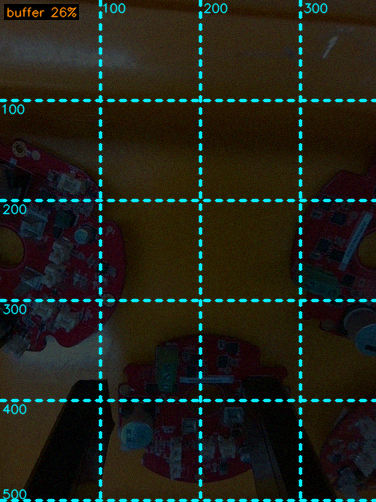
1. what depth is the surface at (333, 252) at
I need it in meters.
0.137 metres
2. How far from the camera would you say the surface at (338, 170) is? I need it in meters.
0.130 metres
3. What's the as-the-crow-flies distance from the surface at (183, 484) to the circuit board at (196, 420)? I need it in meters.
0.072 metres
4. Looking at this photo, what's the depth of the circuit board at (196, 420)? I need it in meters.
0.164 metres
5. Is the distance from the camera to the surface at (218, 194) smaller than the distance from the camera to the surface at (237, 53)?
No
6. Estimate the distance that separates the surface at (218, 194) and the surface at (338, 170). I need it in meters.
0.052 metres
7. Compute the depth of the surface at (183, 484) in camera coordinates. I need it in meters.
0.199 metres
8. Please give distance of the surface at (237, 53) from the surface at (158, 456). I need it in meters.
0.190 metres
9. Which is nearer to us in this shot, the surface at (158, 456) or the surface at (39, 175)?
The surface at (39, 175)
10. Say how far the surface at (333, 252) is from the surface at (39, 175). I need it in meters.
0.129 metres
